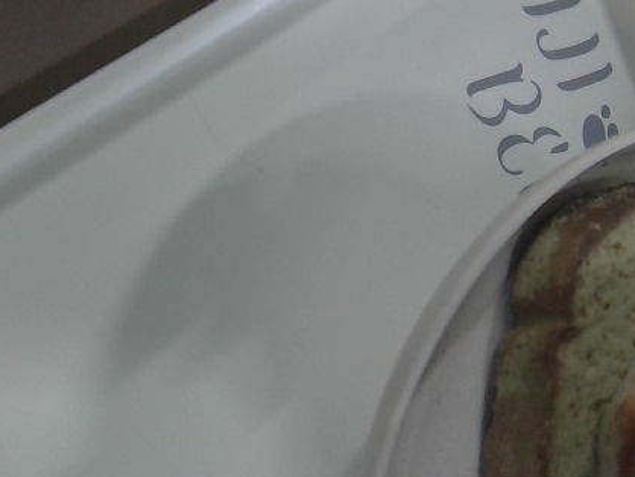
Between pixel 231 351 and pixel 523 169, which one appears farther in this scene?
pixel 523 169

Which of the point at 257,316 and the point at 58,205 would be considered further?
the point at 257,316

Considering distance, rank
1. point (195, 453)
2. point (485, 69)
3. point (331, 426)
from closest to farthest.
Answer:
point (195, 453)
point (331, 426)
point (485, 69)

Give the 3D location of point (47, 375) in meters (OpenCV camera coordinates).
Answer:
(-0.063, 0.032, 0.166)

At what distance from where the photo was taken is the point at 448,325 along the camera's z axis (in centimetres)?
17.2

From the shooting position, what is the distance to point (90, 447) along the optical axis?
172mm

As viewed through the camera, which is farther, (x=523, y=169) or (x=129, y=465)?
(x=523, y=169)

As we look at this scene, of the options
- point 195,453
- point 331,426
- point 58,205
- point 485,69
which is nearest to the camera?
point 58,205

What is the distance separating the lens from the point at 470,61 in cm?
22.6

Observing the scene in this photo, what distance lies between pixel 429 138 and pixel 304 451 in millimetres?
100

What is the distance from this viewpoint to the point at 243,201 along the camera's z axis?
189mm

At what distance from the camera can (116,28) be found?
0.171 meters

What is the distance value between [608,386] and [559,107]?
123 millimetres

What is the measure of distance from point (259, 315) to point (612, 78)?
0.535 feet

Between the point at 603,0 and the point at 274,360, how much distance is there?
17.7 cm

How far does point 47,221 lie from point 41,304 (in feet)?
0.064

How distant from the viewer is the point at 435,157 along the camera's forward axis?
0.725 feet

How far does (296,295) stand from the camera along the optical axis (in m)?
0.199

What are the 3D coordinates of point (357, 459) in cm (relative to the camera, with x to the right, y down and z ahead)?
(1.2, 6.5, 21.1)

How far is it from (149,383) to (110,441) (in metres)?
0.016

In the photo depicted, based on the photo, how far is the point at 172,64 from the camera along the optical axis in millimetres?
174

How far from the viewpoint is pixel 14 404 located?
163 mm

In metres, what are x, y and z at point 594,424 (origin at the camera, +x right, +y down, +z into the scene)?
(0.059, 0.039, 0.154)
